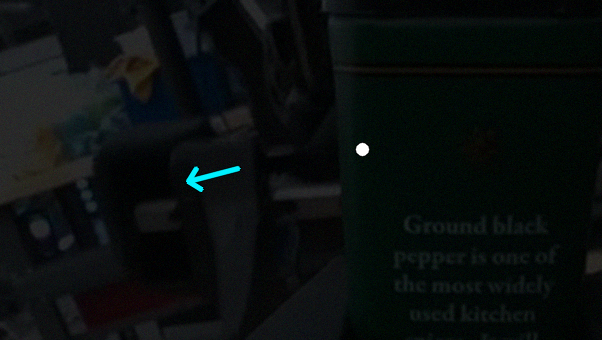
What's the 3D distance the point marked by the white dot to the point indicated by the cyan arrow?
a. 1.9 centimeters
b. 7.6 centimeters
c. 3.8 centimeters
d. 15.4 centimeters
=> d.
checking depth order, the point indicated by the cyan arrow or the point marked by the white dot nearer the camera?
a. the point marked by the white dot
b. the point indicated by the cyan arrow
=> a.
